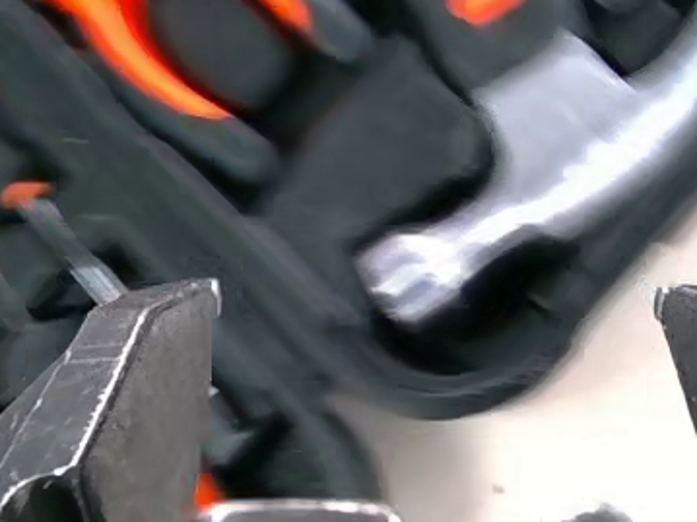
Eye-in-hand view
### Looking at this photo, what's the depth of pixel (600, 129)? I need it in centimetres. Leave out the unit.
15.2

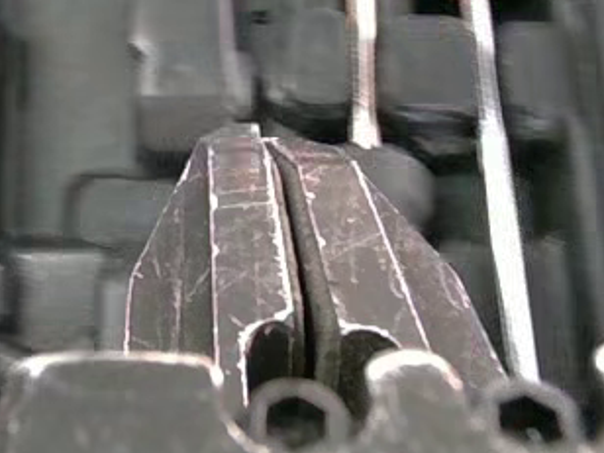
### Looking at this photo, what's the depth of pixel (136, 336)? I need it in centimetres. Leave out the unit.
7.1

